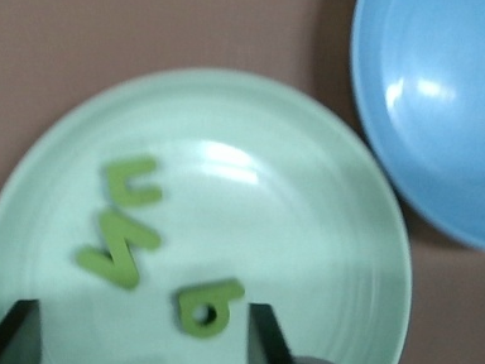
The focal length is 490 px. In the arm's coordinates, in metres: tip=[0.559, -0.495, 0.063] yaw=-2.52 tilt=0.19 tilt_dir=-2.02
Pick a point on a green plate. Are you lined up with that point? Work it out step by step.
Green plate: pixel (321, 224)
Where the gripper would land: (131, 290)
Offset right in the picture ≈ 0.092 m
Offset up in the picture ≈ 0.027 m
Picture right, in the arm's axes = (cos(yaw), sin(yaw)) = (cos(-2.52), sin(-2.52)) = (-0.813, -0.582)
Picture up, in the arm's axes = (-sin(yaw), cos(yaw)) = (0.582, -0.813)
Move = offset right × picture right + offset up × picture up = 0.092 × (-0.813, -0.582) + 0.027 × (0.582, -0.813) = (-0.059, -0.075) m
Goal = tip + move = (0.559, -0.495) + (-0.059, -0.075) = (0.500, -0.570) m
Length of the move = √((-0.059)² + (-0.075)²) = 0.095 m
Lined up (within 0.02 m)? 0.095 ≥ 0.02, so no
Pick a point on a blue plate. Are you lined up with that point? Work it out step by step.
Blue plate: pixel (425, 82)
Where the gripper would land: (131, 290)
Offset right in the picture ≈ 0.151 m
Offset up in the picture ≈ 0.095 m
Picture right, in the arm's axes = (cos(yaw), sin(yaw)) = (cos(-2.52), sin(-2.52)) = (-0.813, -0.582)
Picture up, in the arm's axes = (-sin(yaw), cos(yaw)) = (0.582, -0.813)
Move = offset right × picture right + offset up × picture up = 0.151 × (-0.813, -0.582) + 0.095 × (0.582, -0.813) = (-0.067, -0.165) m
Goal = tip + move = (0.559, -0.495) + (-0.067, -0.165) = (0.492, -0.660) m
Length of the move = √((-0.067)² + (-0.165)²) = 0.178 m
Lined up (within 0.02 m)? 0.178 ≥ 0.02, so no
